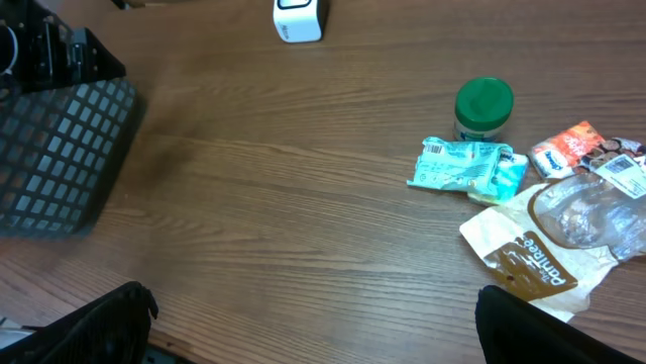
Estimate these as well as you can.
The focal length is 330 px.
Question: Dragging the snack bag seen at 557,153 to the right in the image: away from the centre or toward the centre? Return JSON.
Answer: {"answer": "away from the centre"}

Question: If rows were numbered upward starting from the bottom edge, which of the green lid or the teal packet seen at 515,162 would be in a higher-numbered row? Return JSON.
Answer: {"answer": "the green lid"}

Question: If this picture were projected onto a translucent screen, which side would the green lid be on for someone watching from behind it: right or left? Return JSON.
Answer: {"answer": "left"}

